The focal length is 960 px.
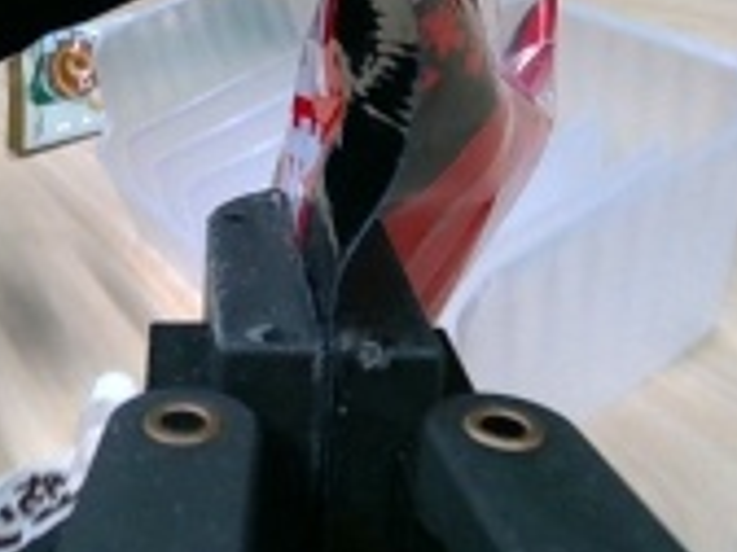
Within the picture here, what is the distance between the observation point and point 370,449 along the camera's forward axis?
78 millimetres

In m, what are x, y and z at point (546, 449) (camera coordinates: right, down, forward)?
(0.012, 0.012, 0.072)

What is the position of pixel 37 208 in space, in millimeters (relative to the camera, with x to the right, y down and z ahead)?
(-166, -33, 459)

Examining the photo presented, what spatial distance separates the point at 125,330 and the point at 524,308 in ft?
0.601

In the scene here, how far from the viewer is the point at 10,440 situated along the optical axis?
1.114ft

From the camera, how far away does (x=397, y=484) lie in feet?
0.258

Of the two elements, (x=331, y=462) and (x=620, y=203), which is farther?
(x=620, y=203)

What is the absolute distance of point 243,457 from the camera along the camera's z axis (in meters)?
0.066

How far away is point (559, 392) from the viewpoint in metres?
0.293

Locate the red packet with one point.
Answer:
(405,89)

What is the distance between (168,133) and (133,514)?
0.337 meters

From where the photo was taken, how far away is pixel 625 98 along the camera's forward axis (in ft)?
1.085

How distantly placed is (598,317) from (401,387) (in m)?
0.217

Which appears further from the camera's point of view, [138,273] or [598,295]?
[138,273]

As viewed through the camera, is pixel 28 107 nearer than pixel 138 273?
No

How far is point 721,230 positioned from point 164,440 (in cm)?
26.7

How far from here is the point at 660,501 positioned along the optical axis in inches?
11.67

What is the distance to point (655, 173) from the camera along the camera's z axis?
0.886 ft
